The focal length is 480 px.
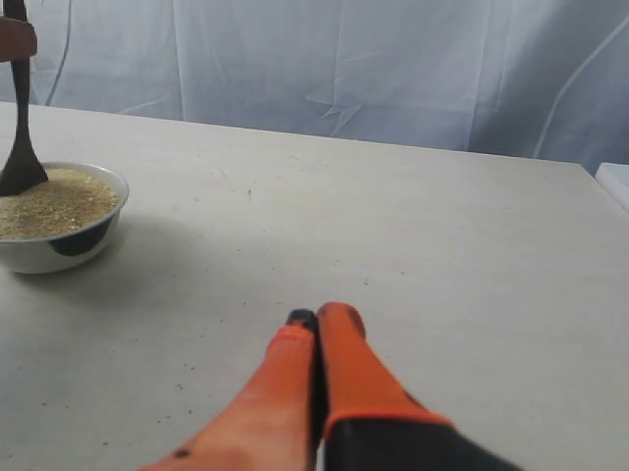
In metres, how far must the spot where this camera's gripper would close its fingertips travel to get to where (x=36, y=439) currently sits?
0.229

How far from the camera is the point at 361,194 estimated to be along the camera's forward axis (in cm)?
54.4

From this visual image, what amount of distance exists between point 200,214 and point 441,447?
1.400 ft

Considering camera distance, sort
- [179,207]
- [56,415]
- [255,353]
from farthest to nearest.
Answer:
[179,207] → [255,353] → [56,415]

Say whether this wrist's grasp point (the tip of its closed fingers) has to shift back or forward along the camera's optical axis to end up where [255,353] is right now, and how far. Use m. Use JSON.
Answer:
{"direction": "forward", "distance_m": 0.215}

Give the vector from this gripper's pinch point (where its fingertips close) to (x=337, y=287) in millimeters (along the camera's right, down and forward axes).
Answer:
(19, 26, 285)

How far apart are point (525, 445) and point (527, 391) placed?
1.73 inches

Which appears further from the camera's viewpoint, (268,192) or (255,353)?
(268,192)

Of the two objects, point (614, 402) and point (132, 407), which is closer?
point (132, 407)

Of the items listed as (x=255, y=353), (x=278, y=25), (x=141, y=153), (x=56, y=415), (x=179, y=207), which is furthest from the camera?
(x=278, y=25)

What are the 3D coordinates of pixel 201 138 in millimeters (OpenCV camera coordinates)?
(-142, -99, 619)

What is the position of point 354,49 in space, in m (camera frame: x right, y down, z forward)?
(0.057, -0.232, 0.676)

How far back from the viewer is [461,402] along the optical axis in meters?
0.329

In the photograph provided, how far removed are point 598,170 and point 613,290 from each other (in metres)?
0.299

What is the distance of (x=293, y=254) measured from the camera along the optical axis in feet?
1.423

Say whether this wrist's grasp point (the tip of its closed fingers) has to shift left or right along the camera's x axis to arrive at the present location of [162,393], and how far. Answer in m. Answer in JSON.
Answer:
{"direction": "left", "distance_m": 0.094}

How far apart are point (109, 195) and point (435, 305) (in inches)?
11.25

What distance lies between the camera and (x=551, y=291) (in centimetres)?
43.7

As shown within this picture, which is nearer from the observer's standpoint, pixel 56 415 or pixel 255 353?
pixel 56 415

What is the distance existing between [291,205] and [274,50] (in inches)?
11.34

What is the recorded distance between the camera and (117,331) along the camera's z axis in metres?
0.335

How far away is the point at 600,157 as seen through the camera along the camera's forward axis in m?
0.759

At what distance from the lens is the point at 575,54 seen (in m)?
0.672

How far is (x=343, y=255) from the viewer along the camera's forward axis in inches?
17.42

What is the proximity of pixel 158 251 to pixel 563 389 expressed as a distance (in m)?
0.331

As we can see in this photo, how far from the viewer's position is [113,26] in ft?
2.231

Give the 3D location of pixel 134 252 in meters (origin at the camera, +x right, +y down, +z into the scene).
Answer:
(-0.150, 0.031, 0.408)
